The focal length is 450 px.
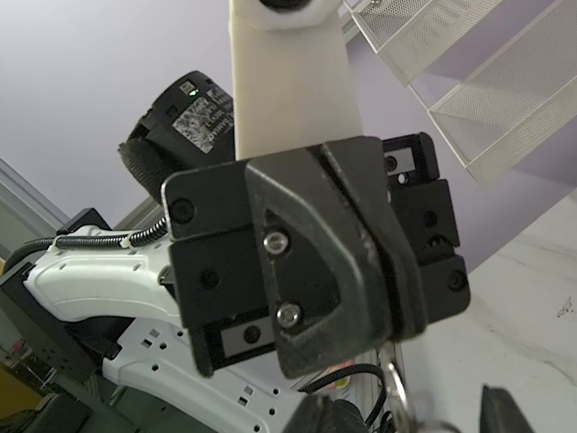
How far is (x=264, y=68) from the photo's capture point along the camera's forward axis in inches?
5.84

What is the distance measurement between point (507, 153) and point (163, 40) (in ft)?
1.58

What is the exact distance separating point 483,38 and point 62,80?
0.59 metres

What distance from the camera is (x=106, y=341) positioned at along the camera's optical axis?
0.48m

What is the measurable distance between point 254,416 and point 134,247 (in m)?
0.19

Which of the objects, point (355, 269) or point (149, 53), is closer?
point (355, 269)

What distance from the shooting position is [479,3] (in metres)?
0.46

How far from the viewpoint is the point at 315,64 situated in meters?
0.15

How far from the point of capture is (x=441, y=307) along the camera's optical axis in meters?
0.16

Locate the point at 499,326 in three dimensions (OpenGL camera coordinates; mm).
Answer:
(275, -135, -555)

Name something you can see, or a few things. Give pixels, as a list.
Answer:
- small silver key (395,378)

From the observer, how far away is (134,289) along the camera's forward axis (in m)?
0.39

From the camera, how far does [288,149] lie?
0.482 feet

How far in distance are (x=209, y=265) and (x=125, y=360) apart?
35.1cm

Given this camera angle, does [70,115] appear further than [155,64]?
Yes

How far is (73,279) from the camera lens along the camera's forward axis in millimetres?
429

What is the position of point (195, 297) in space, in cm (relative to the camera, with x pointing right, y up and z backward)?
(-2.9, -2.4, -16.7)

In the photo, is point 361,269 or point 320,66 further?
point 320,66
